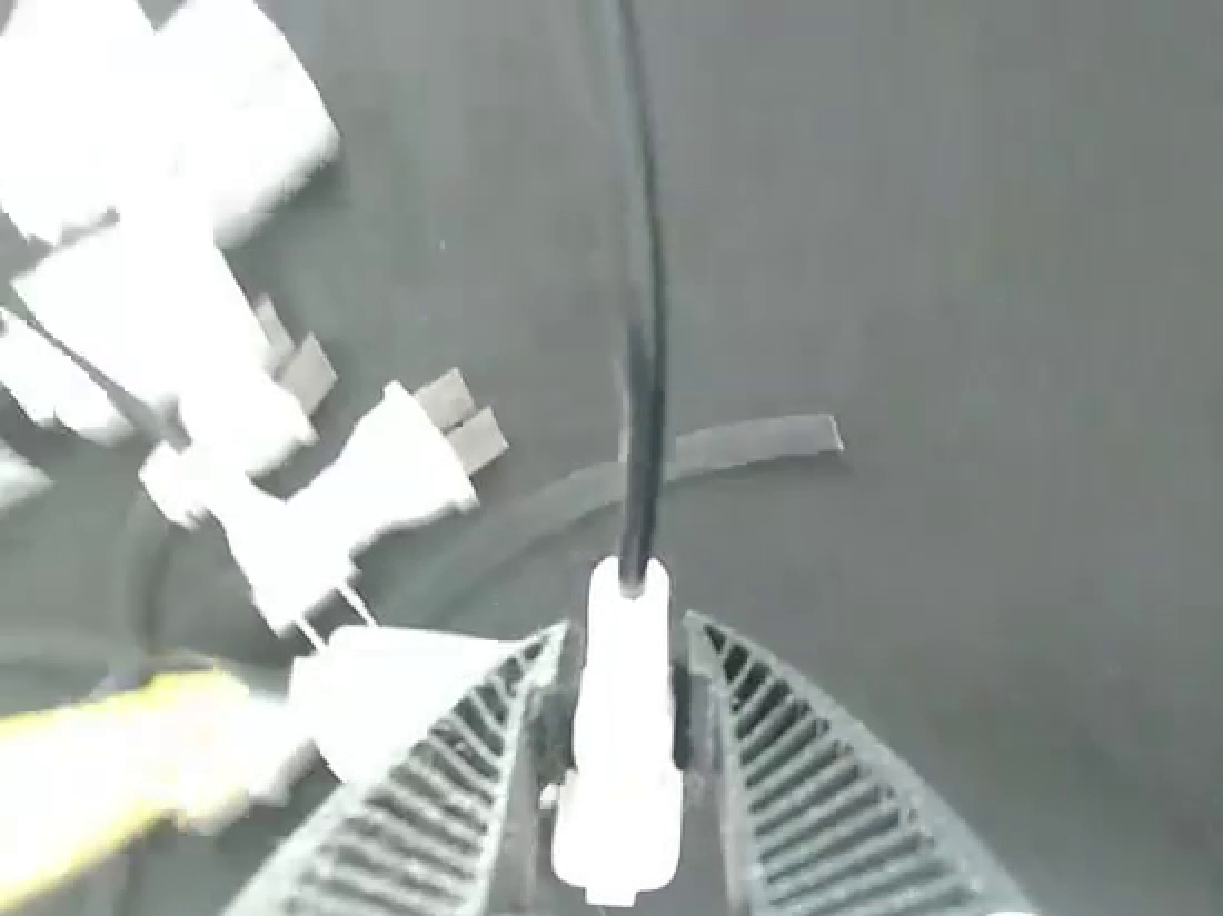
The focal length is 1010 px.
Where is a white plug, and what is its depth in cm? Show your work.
Pixel: (619, 805)
Edges: (612, 906), (631, 597)
Size in pixels = sqrt((631 - 612)**2 + (906 - 597)**2) = 310 px
True size ~ 3.8 cm
Depth = focal length * true size / size in pixels = 1010 * 3.8 / 310 = 12.4 cm
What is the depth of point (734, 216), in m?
0.272
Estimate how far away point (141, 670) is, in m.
0.242
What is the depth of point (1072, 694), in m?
0.248
